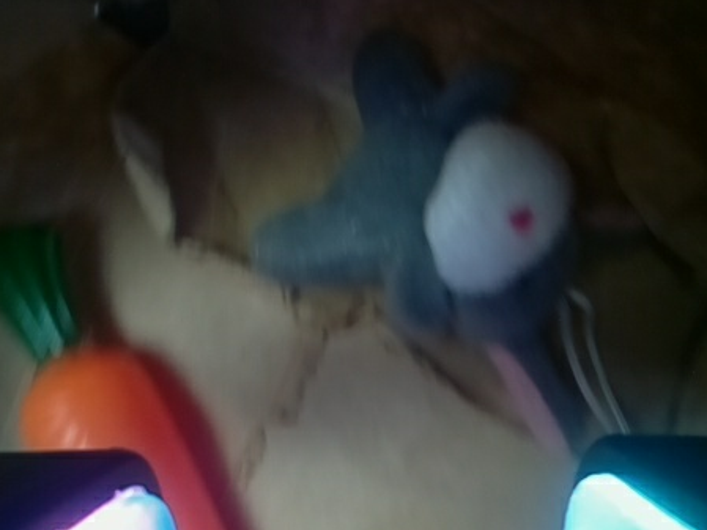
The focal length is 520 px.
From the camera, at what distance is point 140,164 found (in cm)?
10.7

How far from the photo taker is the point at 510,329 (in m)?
0.098

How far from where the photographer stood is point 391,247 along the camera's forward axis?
0.097 meters

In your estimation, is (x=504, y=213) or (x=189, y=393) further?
(x=189, y=393)

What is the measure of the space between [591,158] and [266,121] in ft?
0.248

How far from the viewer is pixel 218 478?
0.121 metres

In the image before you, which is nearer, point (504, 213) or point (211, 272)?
point (504, 213)

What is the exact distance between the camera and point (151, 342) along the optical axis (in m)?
0.124

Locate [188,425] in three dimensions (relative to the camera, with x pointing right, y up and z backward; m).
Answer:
(-0.040, -0.039, -0.122)

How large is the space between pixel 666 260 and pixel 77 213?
140 millimetres

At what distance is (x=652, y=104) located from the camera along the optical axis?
0.388 feet

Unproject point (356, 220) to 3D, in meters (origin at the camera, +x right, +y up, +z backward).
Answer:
(0.001, 0.009, -0.102)

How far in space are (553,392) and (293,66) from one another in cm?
9.4

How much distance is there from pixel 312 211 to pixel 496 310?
0.041 meters

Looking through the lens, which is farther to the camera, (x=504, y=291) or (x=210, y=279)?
(x=210, y=279)

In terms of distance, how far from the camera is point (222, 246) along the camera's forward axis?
0.401ft

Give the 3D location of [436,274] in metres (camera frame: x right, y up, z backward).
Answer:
(0.015, -0.002, -0.094)

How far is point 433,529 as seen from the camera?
11.8 cm

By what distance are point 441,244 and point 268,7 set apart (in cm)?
7.4

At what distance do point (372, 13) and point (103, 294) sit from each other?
0.301ft

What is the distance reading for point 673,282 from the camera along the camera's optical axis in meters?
0.117
